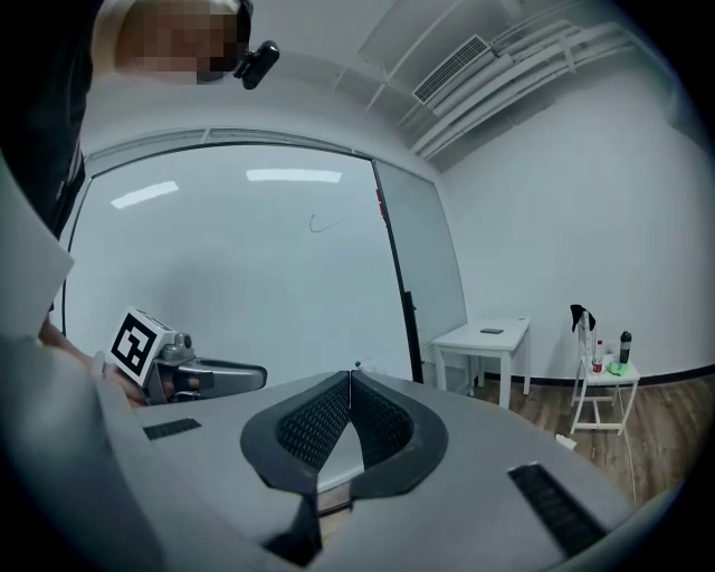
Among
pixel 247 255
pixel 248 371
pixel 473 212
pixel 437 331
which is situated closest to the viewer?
pixel 248 371

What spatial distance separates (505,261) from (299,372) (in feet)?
6.525

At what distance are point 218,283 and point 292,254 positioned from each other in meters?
0.202

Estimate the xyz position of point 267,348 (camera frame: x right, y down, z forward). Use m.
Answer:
(-0.217, 0.153, 0.373)

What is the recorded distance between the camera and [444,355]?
1188 millimetres

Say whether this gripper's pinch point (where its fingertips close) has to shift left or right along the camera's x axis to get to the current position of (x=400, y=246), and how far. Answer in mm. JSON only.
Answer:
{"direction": "right", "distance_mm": 356}

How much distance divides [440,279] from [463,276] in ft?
1.522

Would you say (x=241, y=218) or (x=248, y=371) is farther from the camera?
(x=241, y=218)

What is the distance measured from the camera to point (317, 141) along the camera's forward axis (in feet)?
3.459

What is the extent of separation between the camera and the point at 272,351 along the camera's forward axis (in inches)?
14.80

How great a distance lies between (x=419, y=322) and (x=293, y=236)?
1.136 metres

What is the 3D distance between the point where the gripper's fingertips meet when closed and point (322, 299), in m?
0.355

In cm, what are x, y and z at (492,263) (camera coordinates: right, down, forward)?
(144.4, -23.9, 150.3)

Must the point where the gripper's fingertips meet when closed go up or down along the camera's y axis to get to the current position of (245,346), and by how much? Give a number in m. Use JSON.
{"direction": "down", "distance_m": 0.095}

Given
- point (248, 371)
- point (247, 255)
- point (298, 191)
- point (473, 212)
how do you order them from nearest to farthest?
point (248, 371), point (247, 255), point (298, 191), point (473, 212)

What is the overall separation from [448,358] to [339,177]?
60.71 inches

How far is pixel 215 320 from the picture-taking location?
330 mm

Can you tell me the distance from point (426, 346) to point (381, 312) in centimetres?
96.8

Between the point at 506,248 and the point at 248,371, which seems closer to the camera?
the point at 248,371

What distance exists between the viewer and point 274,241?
0.419 metres

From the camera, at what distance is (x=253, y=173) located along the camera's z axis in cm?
41.1

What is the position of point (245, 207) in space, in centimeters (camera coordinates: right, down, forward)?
(-30.7, -21.7, 39.4)

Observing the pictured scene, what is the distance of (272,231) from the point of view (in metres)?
0.420

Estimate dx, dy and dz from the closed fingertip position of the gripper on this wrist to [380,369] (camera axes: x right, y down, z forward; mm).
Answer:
(82, 206, 381)

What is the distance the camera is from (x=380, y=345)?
50.1 centimetres

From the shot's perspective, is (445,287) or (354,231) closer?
(354,231)

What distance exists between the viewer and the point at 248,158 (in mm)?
409
